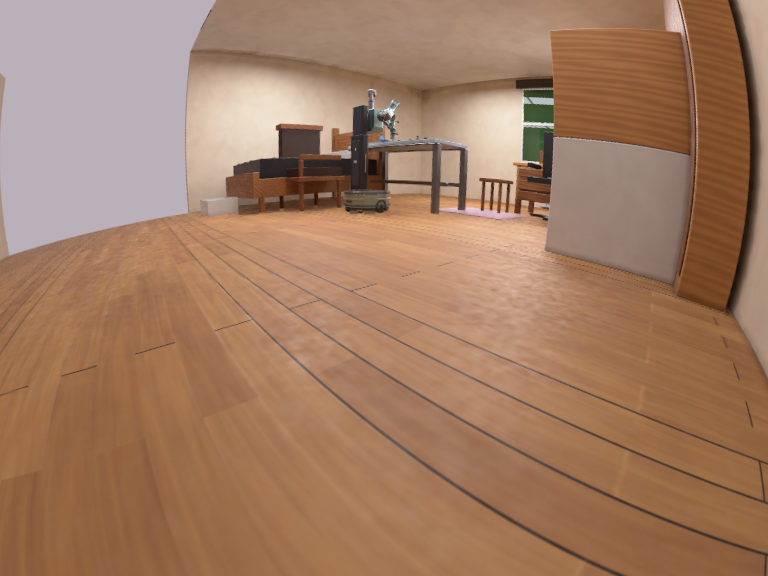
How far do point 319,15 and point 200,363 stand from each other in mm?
4762

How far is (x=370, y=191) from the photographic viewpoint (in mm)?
3485

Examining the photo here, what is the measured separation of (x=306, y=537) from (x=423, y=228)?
2465 mm

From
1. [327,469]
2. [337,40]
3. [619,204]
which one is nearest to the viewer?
[327,469]

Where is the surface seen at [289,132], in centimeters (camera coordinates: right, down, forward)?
(-131.1, -215.7, 388.5)

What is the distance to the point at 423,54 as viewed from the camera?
475.4 cm

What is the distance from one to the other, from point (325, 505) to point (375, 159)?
5119 mm

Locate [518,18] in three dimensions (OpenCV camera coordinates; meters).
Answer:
(1.836, -3.680, 2.918)

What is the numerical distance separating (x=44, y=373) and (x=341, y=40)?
225.42 inches

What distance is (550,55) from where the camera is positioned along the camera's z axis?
12.705 feet

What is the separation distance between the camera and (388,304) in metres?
1.067

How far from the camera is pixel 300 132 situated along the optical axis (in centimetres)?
399.5

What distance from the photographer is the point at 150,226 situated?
3.315 metres

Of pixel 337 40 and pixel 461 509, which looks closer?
pixel 461 509

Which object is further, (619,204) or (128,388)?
(619,204)

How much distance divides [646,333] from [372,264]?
122.8cm

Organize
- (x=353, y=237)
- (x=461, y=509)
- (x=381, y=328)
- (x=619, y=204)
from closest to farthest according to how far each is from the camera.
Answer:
(x=461, y=509) < (x=381, y=328) < (x=619, y=204) < (x=353, y=237)

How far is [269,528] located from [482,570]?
28.3 cm

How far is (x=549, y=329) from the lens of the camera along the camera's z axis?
0.886 m

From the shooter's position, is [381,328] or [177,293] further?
[177,293]

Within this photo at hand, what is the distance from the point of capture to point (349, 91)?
232.68 inches

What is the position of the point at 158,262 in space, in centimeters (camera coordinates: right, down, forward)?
(-138.4, -15.6, 159.2)

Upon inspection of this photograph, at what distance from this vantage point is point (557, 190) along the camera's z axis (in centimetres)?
177.9
